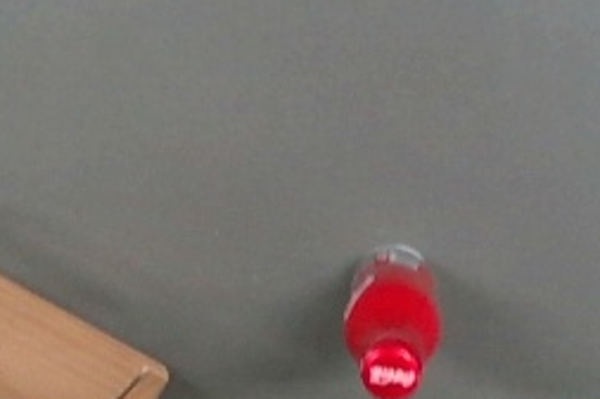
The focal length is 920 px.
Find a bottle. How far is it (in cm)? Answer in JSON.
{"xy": [392, 321], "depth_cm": 44.3}
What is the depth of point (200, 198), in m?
0.587
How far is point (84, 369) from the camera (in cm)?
53.5
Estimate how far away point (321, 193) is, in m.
0.584
